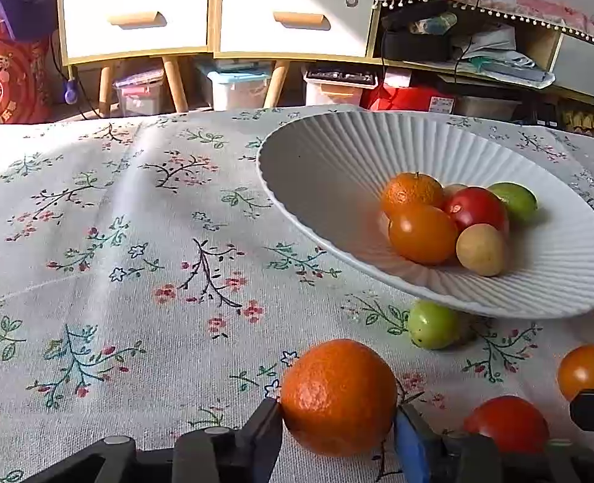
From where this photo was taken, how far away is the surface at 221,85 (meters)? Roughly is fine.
1.12 meters
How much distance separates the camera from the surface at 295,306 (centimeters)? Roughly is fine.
21 centimeters
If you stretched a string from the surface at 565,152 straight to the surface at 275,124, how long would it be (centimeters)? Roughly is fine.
28 centimeters
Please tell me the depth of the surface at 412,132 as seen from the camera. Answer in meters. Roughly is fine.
0.31 meters
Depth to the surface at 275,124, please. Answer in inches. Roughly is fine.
15 inches
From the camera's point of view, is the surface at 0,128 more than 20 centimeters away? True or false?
true
